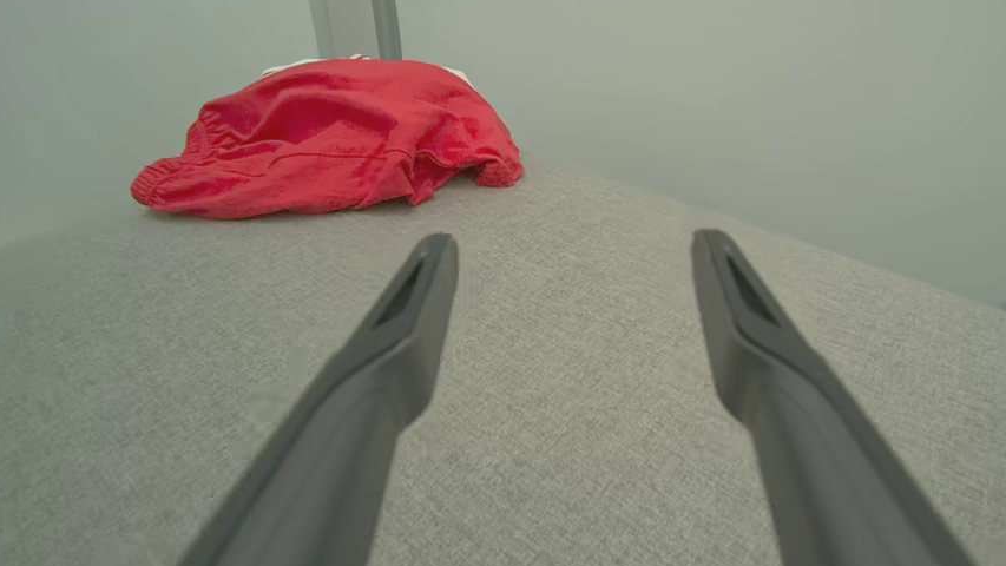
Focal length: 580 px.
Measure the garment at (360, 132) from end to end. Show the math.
True span ≈ 25.4 cm
Endpoints: (184, 149), (500, 120)
Apparent span = sqrt((500 - 184)^2 + (149 - 120)^2) = 317 px
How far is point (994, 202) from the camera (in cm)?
54.3
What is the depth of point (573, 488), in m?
0.212
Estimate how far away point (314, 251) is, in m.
0.358
